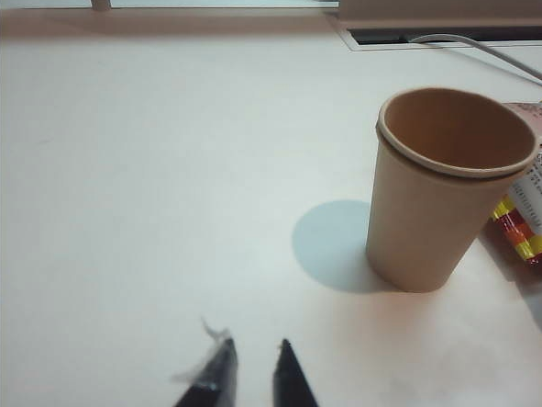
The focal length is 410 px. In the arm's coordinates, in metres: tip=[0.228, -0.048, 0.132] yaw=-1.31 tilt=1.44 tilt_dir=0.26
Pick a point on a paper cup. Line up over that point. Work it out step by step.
Paper cup: pixel (449, 187)
Going straight down, the gripper lands: below the picture
Gap right in the picture ~ 0.075 m
Gap up in the picture ~ 0.092 m
Picture right, in the arm's axes = (cos(yaw), sin(yaw)) = (cos(-1.31), sin(-1.31)) = (0.258, -0.966)
Picture up, in the arm's axes = (-sin(yaw), cos(yaw)) = (0.966, 0.258)
Move = gap right * picture right + gap up * picture up = 0.075 * (0.258, -0.966) + 0.092 * (0.966, 0.258) = (0.108, -0.049) m
New position = tip + move = (0.228, -0.048) + (0.108, -0.049) = (0.336, -0.097) m
Length of the move = sqrt(0.108**2 + (-0.049)**2) = 0.119 m
Already lined up (within 0.02 m)? 0.119 >= 0.02, so no
